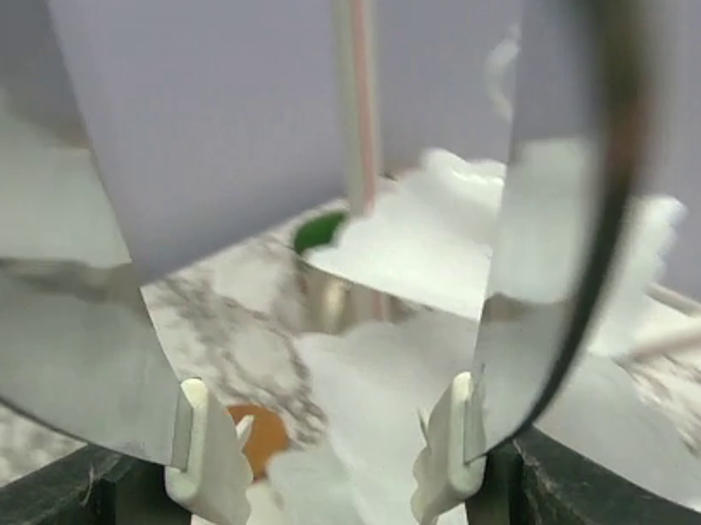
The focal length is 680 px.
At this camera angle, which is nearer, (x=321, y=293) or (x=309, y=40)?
(x=321, y=293)

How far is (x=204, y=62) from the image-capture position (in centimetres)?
79.9

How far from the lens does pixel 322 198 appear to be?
0.994 m

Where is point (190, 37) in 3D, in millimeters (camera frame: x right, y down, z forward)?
(-179, -252, 777)

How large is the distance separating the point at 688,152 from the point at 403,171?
0.436 metres

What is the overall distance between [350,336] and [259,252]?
404 mm

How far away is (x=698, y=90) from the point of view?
62.0 centimetres

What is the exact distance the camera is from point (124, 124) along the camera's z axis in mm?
763

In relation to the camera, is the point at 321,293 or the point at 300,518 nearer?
the point at 300,518

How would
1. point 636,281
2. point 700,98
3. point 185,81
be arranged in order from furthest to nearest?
point 185,81 > point 700,98 > point 636,281

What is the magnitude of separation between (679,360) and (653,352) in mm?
26

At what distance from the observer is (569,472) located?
0.090m

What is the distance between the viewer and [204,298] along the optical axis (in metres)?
0.770

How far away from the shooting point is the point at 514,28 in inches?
29.86

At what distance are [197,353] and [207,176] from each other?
0.857 feet

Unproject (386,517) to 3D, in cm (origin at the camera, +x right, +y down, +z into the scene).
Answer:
(1.9, 13.2, 34.0)

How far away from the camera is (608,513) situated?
2.96 inches

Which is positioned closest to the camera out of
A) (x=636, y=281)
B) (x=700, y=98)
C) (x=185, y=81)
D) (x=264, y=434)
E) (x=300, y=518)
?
(x=636, y=281)

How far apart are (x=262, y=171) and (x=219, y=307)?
9.08 inches

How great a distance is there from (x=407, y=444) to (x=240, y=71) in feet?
1.911

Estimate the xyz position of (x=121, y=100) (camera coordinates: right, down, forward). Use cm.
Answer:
(-24.9, -17.5, 75.0)

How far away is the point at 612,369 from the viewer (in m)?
0.433

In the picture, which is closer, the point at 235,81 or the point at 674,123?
the point at 674,123
